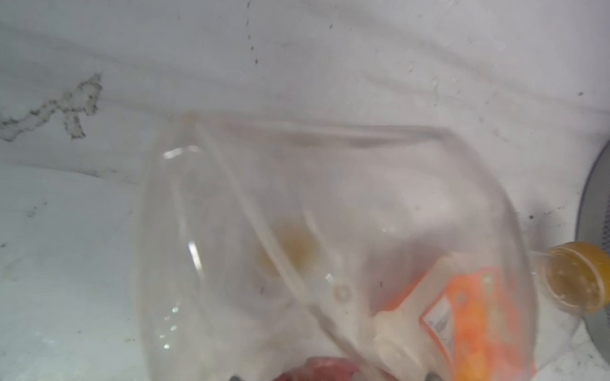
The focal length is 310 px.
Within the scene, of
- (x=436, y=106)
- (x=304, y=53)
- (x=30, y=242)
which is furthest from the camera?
(x=436, y=106)

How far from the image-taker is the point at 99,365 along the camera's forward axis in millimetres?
131

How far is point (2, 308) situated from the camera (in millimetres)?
125

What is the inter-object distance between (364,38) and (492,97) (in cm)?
9.9

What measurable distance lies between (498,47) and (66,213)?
0.849 ft

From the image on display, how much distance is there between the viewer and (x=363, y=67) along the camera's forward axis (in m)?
0.176

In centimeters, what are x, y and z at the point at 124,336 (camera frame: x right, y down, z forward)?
(-7.5, 5.8, 13.4)

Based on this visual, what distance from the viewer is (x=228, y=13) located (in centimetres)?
15.7

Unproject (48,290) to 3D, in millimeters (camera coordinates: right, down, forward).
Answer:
(-99, 37, 129)

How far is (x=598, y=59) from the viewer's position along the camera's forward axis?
24.3cm

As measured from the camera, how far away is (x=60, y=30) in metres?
0.138

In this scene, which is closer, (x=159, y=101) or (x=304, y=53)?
(x=159, y=101)

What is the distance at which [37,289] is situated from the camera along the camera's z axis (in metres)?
0.128

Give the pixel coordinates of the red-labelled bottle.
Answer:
(322,254)

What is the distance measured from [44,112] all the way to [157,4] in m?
0.062

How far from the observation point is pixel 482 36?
0.670ft

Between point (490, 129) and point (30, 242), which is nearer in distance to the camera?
point (30, 242)

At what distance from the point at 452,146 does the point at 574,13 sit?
16.4 centimetres
